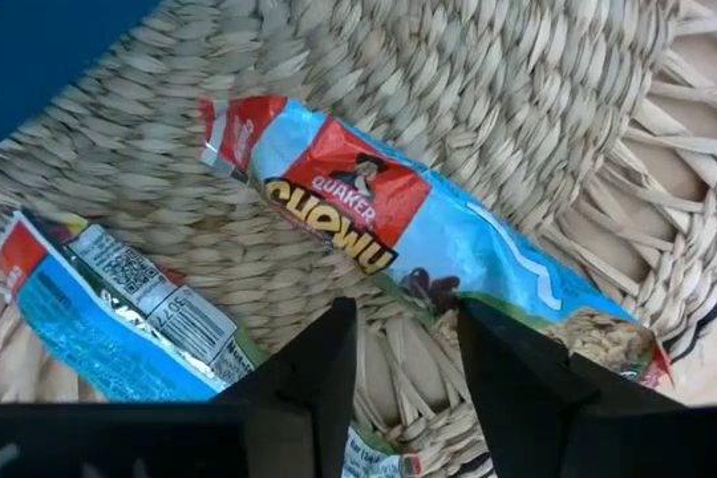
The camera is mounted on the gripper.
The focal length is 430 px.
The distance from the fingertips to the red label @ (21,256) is 3.8 inches.
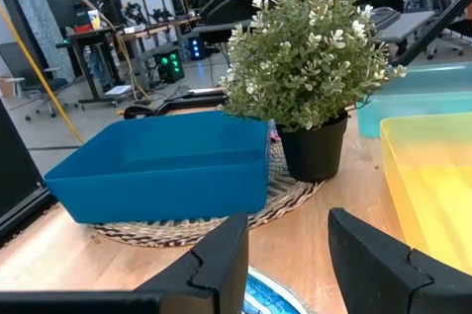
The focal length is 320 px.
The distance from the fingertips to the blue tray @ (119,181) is 10.9 inches.
